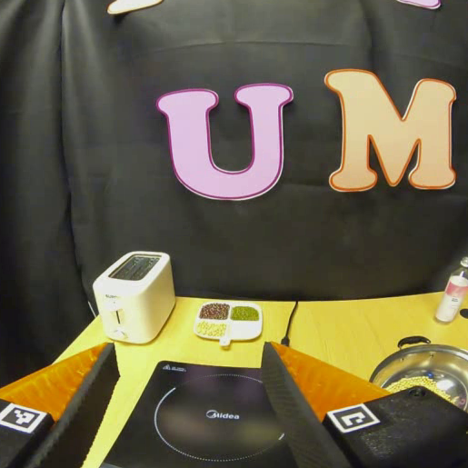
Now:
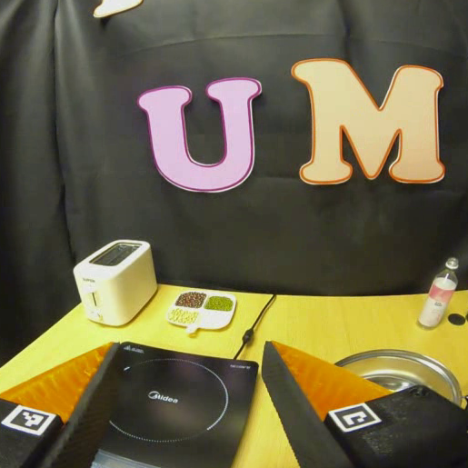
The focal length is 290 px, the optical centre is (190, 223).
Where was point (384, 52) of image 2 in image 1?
[405, 65]
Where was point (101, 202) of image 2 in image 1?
[112, 211]
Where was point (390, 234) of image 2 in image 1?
[406, 238]
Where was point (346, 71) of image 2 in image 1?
[374, 82]
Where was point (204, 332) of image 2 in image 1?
[237, 343]
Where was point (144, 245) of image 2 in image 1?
[164, 257]
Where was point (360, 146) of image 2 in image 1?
[384, 155]
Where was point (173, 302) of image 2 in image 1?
[196, 314]
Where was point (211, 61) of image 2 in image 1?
[237, 65]
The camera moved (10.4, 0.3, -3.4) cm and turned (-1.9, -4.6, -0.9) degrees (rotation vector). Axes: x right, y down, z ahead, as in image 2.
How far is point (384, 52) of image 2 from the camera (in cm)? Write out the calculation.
Match in image 1: (405, 65)
Lens distortion: too large to triangulate
Estimated depth ≈ 39.4 cm
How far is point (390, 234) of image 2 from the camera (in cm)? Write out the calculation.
Match in image 1: (406, 238)
Lens distortion: too large to triangulate
Estimated depth ≈ 54.6 cm
